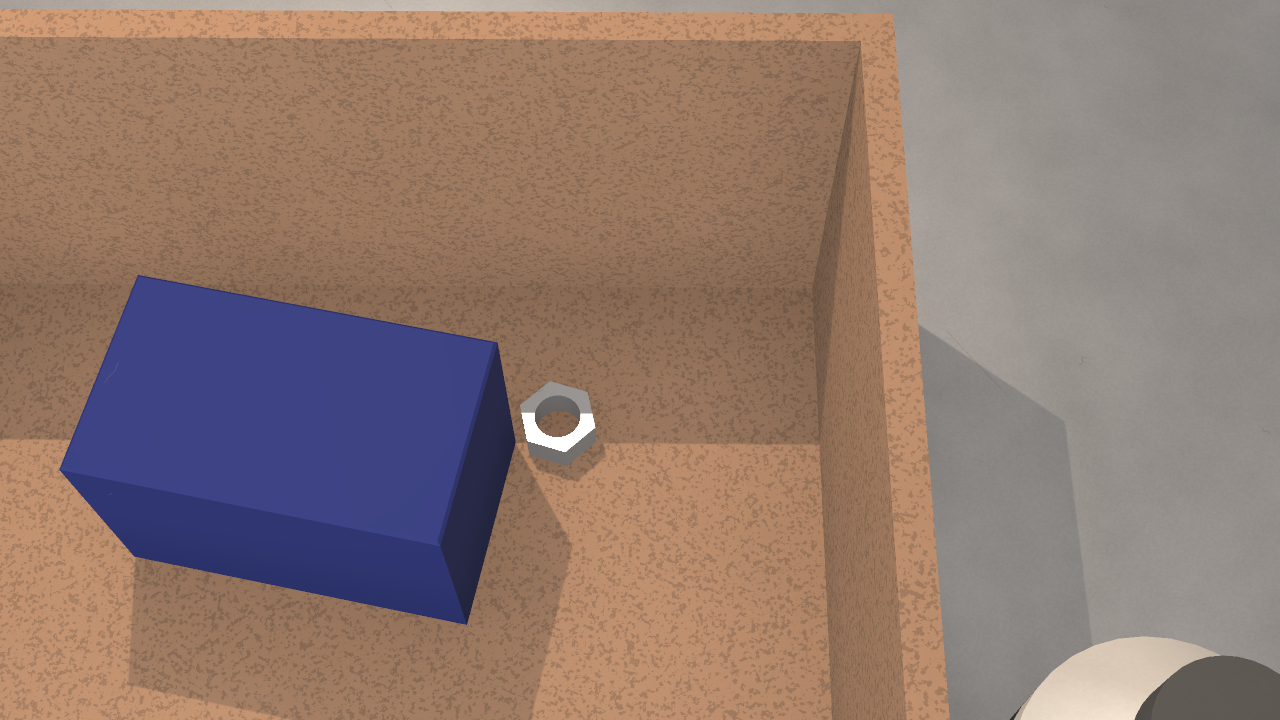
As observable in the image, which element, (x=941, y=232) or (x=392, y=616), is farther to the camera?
(x=941, y=232)

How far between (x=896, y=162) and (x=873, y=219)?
1.6 cm

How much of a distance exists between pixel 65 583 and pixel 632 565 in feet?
0.51

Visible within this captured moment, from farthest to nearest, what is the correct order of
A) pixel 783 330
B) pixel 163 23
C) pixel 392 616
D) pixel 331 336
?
pixel 783 330 → pixel 392 616 → pixel 331 336 → pixel 163 23

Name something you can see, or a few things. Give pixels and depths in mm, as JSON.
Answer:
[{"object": "nut", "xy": [558, 402], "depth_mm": 445}]

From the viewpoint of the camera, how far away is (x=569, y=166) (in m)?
0.41

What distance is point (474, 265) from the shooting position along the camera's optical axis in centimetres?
45.7

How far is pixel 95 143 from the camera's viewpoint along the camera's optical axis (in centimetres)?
40.3

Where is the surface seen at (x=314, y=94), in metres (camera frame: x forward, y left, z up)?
(0.383, 0.079, 0.065)

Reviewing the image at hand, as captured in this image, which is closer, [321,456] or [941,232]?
[321,456]

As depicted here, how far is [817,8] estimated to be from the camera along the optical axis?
518 mm

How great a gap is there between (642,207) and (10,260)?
0.610ft

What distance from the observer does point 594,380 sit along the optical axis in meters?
0.45

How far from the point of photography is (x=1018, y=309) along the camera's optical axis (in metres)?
0.47

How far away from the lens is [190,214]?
43.3 centimetres

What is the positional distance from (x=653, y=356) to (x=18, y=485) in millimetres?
182

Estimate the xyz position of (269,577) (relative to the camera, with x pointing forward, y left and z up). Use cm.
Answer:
(42.0, 9.9, -5.8)

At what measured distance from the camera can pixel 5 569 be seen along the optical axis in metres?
0.43
